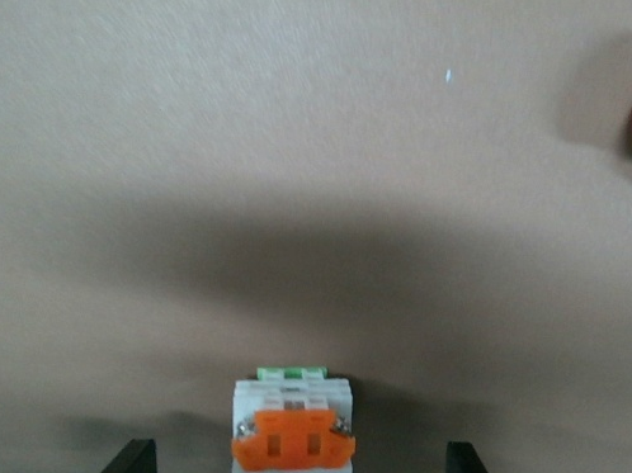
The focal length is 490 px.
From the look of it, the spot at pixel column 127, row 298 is 160 mm from the camera.
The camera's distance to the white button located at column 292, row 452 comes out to 145 mm.
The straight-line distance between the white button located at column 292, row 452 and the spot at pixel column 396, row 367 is 49 mm.
